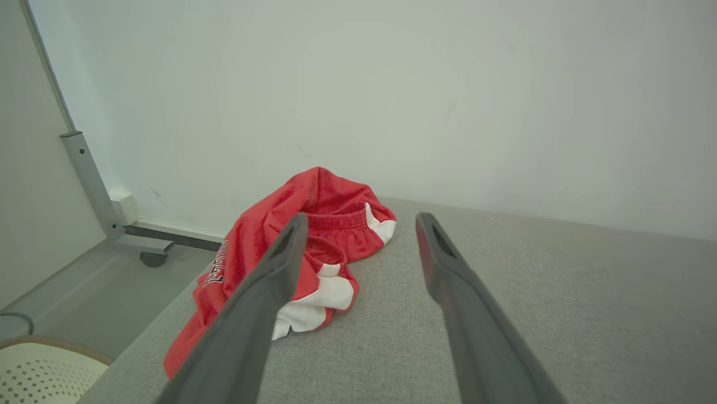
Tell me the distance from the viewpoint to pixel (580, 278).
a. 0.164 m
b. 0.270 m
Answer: b
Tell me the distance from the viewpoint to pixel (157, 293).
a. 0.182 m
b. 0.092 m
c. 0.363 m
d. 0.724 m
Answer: d
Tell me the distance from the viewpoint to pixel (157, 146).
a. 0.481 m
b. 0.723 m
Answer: b
